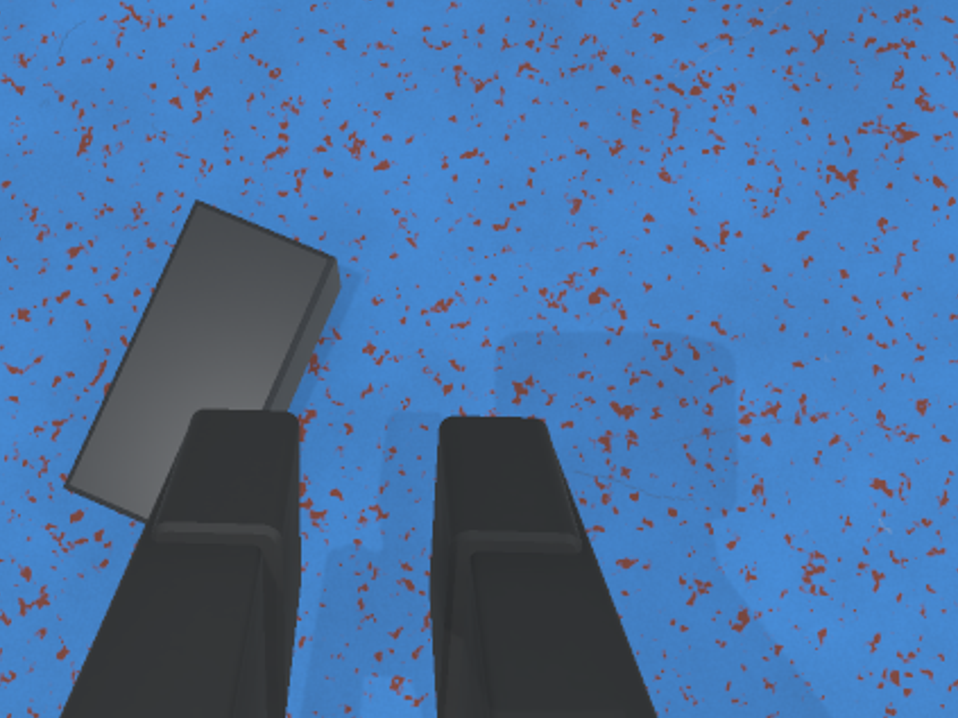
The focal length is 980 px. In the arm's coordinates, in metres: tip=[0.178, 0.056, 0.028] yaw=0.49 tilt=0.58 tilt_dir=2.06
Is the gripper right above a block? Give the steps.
Block: pixel (204, 349)
Where the gripper would land: (369, 481)
Gap right in the image ≈ -0.031 m
Gap up in the image ≈ 0.025 m
Image right, in the arm's axes = (cos(yaw), sin(yaw)) = (cos(0.49), sin(0.49)) = (0.882, 0.471)
Image up, in the arm's axes = (-sin(yaw), cos(yaw)) = (-0.471, 0.882)
Move = gap right × image right + gap up × image up = -0.031 × (0.882, 0.471) + 0.025 × (-0.471, 0.882) = (-0.039, 0.007) m
New position = tip + move = (0.178, 0.056) + (-0.039, 0.007) = (0.139, 0.063) m
Distance to move = √((-0.039)² + 0.007²) = 0.040 m
Lined up (within 0.02 m)? 0.040 ≥ 0.02, so no
